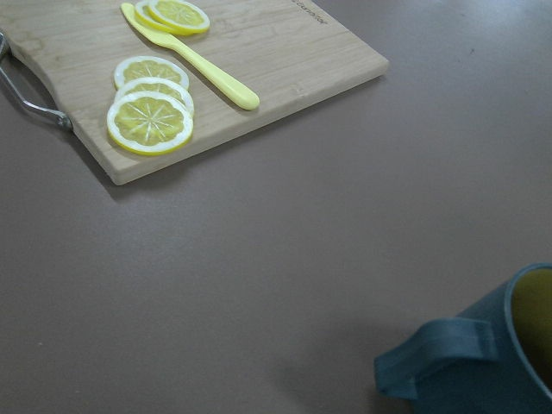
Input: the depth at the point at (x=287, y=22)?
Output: Looks like 44.2 centimetres.
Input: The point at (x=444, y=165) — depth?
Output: Roughly 38.9 centimetres from the viewpoint.
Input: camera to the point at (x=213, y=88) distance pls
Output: Around 34.0 centimetres.
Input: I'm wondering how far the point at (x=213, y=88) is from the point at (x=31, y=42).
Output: ~14.6 centimetres
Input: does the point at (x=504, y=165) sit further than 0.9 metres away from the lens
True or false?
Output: False
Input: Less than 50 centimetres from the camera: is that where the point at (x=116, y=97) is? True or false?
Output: True
